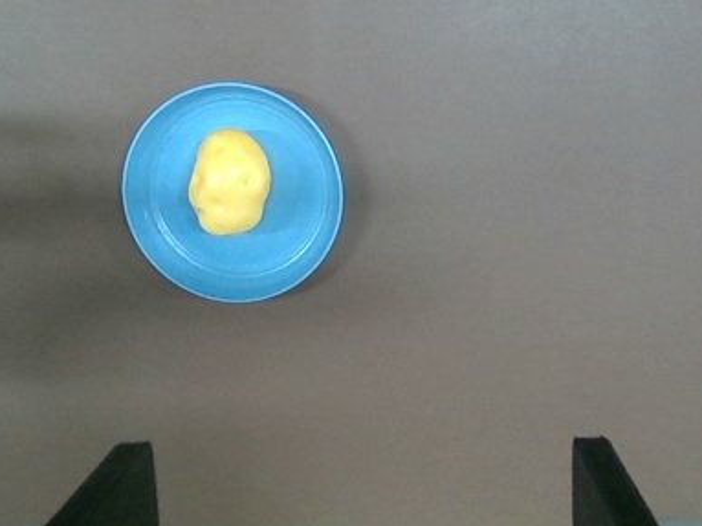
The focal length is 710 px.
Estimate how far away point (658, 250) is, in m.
0.646
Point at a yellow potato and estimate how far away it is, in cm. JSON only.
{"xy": [230, 186], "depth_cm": 59.2}
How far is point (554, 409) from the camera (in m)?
0.672
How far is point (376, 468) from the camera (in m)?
0.686
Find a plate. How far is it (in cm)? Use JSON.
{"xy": [253, 264], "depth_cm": 64.8}
